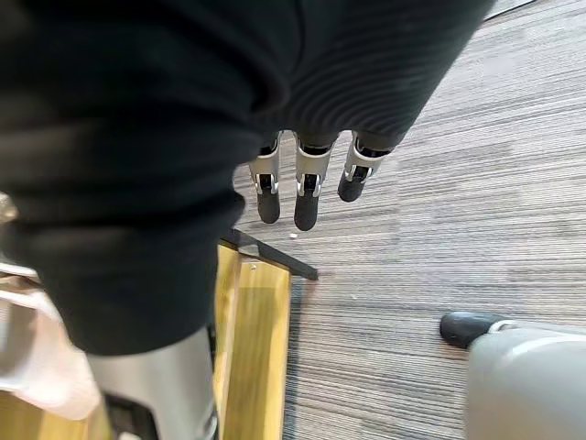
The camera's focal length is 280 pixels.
Can you tell me whether the surface at <496, 118> or the surface at <557, 187> is closer to the camera?
The surface at <557, 187>.
Can you tell me whether the surface at <139, 308> or the surface at <572, 208> is closer to the camera?
The surface at <139, 308>.
distance from the surface at <523, 115> to the surface at <139, 308> in meters?
Close to 0.724 metres.
Distance from the surface at <495, 42> to the surface at <496, 118> in meters?
Just about 0.192 metres.
Please determine how far apart the surface at <572, 208> and the surface at <515, 41> are. (Unit: meters)
roughly 0.380 metres
